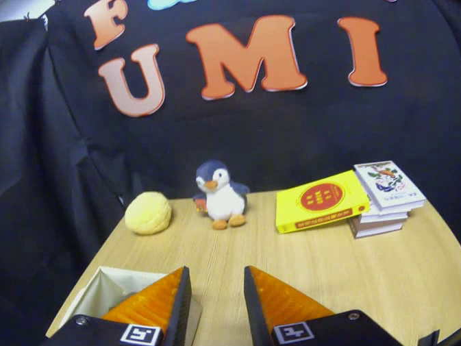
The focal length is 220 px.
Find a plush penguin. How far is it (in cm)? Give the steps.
Location: (220, 194)
Edge pixels: (202, 193), (246, 196)
Size in the image = sqrt((246 - 202)^2 + (196 - 193)^2) = 44 px
Actual size: about 13.4 cm
Depth = focal length * actual size / size in the image = 220 * 13.4 / 44 = 67.0 cm
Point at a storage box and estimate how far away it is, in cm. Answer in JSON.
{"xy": [105, 289], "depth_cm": 39.4}
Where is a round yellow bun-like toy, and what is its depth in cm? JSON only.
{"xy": [148, 212], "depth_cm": 69.2}
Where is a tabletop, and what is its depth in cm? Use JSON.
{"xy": [317, 273], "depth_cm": 44.3}
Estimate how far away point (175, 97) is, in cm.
76.9
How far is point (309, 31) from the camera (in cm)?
50.8
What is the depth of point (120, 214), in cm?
117.5
